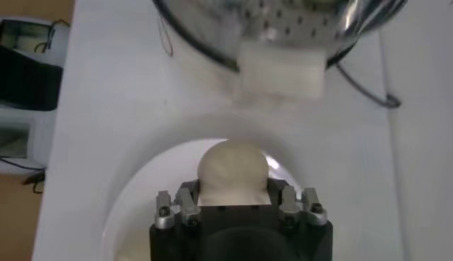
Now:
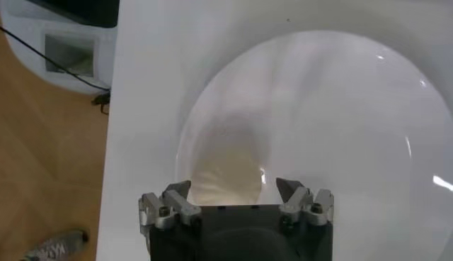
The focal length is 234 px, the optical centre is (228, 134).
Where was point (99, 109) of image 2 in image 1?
[31, 189]
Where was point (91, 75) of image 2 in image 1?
[24, 156]
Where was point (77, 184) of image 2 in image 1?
out of view
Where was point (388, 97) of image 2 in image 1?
hidden
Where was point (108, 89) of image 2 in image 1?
[43, 169]
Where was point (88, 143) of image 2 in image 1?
[13, 228]
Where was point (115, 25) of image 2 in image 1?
[54, 108]
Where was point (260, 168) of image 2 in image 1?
hidden
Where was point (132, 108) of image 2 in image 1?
[63, 205]
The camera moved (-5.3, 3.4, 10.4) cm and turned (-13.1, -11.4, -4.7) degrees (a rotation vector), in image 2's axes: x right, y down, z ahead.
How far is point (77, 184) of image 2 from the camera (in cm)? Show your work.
Same point in image 1: out of view, so can't triangulate
Depth ≈ 103.3 cm
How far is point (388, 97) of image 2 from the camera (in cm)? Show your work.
Same point in image 1: hidden, so can't triangulate
Depth ≈ 26.8 cm
